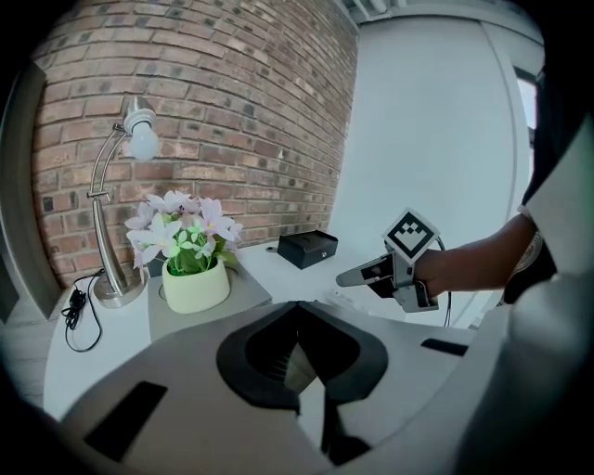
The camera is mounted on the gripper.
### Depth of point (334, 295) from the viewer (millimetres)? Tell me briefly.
Measured from the camera, point (334, 295) is 396 millimetres away.

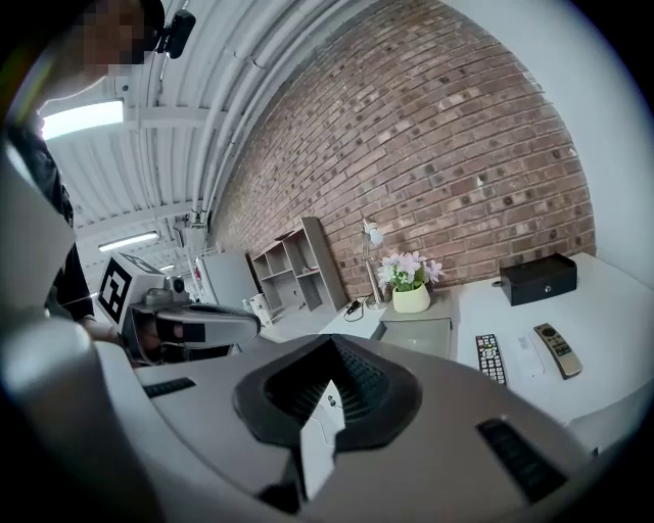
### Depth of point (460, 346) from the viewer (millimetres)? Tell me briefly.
Measured from the camera, point (460, 346) is 295 millimetres away.

